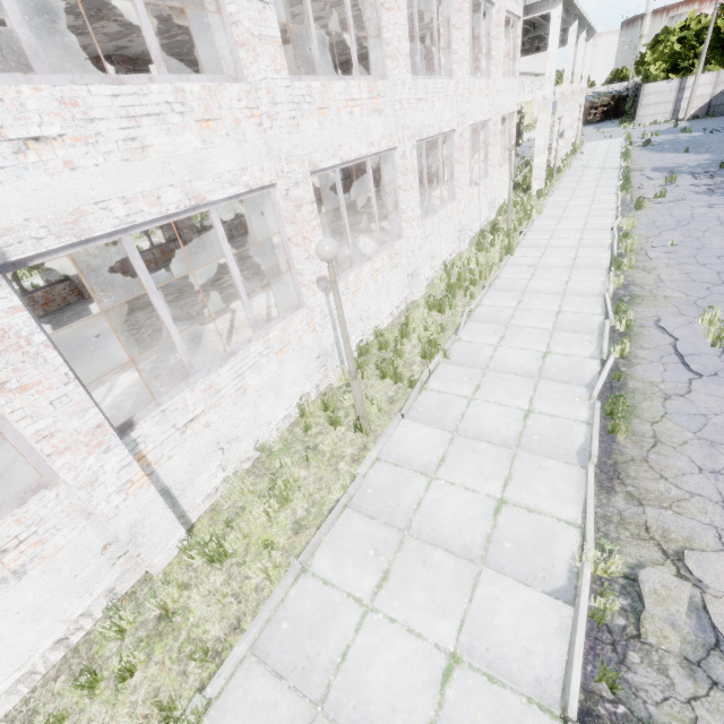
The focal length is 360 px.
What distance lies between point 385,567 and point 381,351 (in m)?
5.18

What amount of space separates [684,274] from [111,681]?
14.0 m

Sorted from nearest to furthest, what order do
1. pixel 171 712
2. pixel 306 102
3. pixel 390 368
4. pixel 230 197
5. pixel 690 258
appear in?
pixel 171 712, pixel 230 197, pixel 306 102, pixel 390 368, pixel 690 258

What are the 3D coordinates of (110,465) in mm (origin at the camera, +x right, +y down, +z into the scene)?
(-2912, 1197, 4188)

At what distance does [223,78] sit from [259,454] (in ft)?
18.9

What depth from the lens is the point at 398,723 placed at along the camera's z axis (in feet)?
11.0

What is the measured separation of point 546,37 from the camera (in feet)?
85.0

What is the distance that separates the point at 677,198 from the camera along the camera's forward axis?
1533 cm

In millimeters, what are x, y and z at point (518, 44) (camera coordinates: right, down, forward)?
(7250, -14682, 16750)

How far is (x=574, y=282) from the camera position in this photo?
33.8ft

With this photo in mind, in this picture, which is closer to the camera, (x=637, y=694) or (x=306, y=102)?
(x=637, y=694)

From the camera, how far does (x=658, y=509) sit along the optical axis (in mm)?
4594

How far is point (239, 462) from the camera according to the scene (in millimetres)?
6148

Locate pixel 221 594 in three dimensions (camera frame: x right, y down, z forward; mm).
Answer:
(-1728, 2852, 4441)

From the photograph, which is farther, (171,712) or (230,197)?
(230,197)

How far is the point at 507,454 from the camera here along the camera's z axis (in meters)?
5.69

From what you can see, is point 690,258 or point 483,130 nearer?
point 690,258

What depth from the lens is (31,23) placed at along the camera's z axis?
8.58 meters

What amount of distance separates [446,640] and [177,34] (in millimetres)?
16385

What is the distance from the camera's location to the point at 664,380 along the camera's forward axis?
649 centimetres

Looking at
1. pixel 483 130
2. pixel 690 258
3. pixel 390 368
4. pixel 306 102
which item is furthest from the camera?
pixel 483 130

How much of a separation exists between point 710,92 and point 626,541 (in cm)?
5282

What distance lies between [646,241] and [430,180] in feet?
43.5
